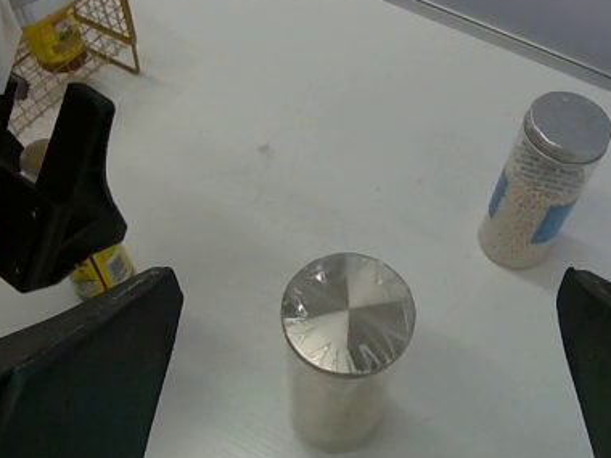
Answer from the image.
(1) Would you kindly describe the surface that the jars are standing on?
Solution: They are standing on a plain, smooth white surface, like a tabletop.
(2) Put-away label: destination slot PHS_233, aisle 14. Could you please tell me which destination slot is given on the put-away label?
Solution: Slot PHS_233
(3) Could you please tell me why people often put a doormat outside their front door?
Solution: It lets people wipe dirt and water off their shoes before going inside.
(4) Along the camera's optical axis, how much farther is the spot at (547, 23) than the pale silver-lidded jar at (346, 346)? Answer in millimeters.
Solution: 342
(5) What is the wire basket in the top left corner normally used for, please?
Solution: Holding or carrying items
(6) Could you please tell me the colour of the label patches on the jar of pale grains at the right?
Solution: The label patches on that jar are blue.
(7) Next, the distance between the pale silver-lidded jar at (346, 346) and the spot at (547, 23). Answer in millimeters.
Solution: 503
